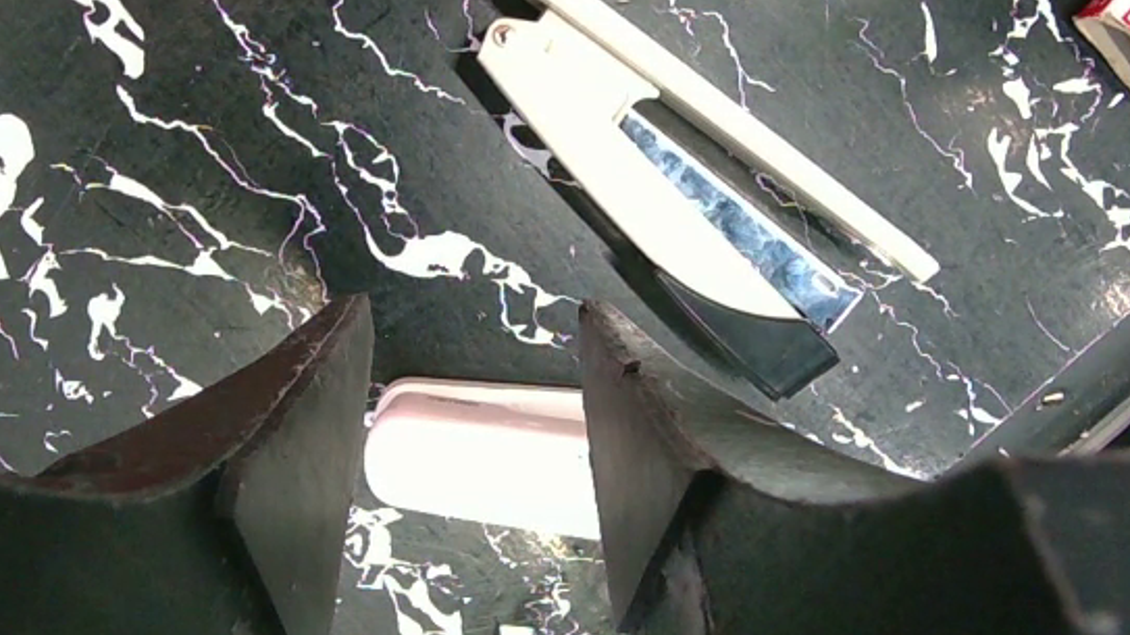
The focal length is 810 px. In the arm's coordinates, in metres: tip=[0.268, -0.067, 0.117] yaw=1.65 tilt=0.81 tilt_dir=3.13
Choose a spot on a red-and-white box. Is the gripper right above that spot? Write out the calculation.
Red-and-white box: pixel (1110, 21)
Where the gripper would land: (444, 255)
Error right in the picture ≈ 0.212 m
Error up in the picture ≈ 0.076 m
Picture right, in the arm's axes = (cos(yaw), sin(yaw)) = (cos(1.65), sin(1.65)) = (-0.079, 0.997)
Picture up, in the arm's axes = (-sin(yaw), cos(yaw)) = (-0.997, -0.079)
Move = error right × picture right + error up × picture up = 0.212 × (-0.079, 0.997) + 0.076 × (-0.997, -0.079) = (-0.093, 0.205) m
New position = tip + move = (0.268, -0.067) + (-0.093, 0.205) = (0.175, 0.138) m
Length of the move = √((-0.093)² + 0.205²) = 0.225 m
Lined up (within 0.02 m)? 0.225 ≥ 0.02, so no
